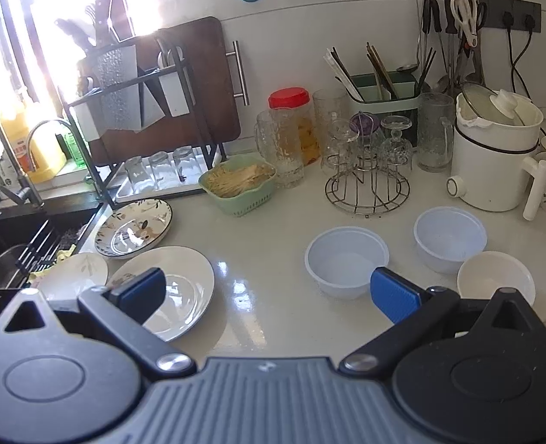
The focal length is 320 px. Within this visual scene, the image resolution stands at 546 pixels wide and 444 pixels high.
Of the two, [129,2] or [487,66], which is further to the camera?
[487,66]

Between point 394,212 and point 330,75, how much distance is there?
351 millimetres

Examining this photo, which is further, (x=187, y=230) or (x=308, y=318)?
(x=187, y=230)

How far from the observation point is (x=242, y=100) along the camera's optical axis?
0.677 meters

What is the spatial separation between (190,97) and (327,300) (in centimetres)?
44.0

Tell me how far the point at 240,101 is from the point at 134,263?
0.421 m

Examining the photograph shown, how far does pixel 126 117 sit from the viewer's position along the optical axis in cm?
59.2

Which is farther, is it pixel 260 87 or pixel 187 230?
pixel 260 87

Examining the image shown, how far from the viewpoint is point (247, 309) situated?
44.1 cm

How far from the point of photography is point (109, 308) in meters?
0.076

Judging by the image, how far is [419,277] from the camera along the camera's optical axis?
0.424 meters

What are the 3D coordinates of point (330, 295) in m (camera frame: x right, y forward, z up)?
(0.079, 0.426, -0.101)

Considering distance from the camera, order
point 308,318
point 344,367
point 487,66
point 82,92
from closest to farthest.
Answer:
point 344,367 → point 308,318 → point 82,92 → point 487,66

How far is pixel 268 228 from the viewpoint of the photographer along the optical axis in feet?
1.869

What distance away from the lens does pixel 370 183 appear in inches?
24.04

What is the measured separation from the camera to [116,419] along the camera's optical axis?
0.040 meters

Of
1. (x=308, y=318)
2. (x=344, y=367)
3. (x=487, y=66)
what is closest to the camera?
(x=344, y=367)

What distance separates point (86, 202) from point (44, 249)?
0.666 ft

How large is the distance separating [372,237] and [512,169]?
10.66 inches

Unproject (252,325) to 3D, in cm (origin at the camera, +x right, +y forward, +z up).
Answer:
(-2.8, 41.8, -14.2)

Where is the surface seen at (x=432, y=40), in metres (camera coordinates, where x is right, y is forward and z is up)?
(0.361, 0.559, 0.395)

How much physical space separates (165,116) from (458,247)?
1.982 feet

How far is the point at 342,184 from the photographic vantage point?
0.627m
